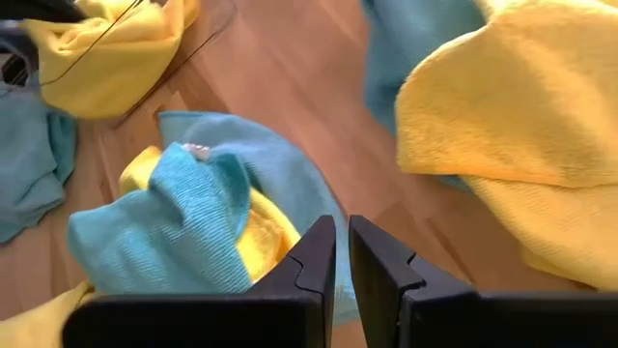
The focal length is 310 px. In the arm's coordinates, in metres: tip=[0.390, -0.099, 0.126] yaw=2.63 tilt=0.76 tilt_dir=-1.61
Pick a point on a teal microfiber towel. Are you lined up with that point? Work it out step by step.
Teal microfiber towel: pixel (37, 127)
Spot straight below the gripper: (403, 249)
Gap right in the image ≈ -0.410 m
Gap up in the image ≈ 0.150 m
Image right, in the arm's axes = (cos(yaw), sin(yaw)) = (cos(2.63), sin(2.63)) = (-0.872, 0.490)
Image up, in the arm's axes = (-sin(yaw), cos(yaw)) = (-0.490, -0.872)
Move = gap right × image right + gap up × image up = -0.410 × (-0.872, 0.490) + 0.150 × (-0.490, -0.872) = (0.284, -0.332) m
Goal = tip + move = (0.390, -0.099) + (0.284, -0.332) = (0.674, -0.431) m
Distance to move = √(0.284² + (-0.332)²) = 0.437 m
Lined up (within 0.02 m)? 0.437 ≥ 0.02, so no
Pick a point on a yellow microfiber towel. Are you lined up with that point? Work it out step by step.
Yellow microfiber towel: pixel (268, 237)
Spot straight below the gripper: (403, 249)
Gap right in the image ≈ -0.083 m
Gap up in the image ≈ 0.007 m
Image right, in the arm's axes = (cos(yaw), sin(yaw)) = (cos(2.63), sin(2.63)) = (-0.872, 0.490)
Image up, in the arm's axes = (-sin(yaw), cos(yaw)) = (-0.490, -0.872)
Move = gap right × image right + gap up × image up = -0.083 × (-0.872, 0.490) + 0.007 × (-0.490, -0.872) = (0.069, -0.047) m
Goal = tip + move = (0.390, -0.099) + (0.069, -0.047) = (0.459, -0.146) m
Distance to move = √(0.069² + (-0.047)²) = 0.083 m
Lined up (within 0.02 m)? 0.083 ≥ 0.02, so no
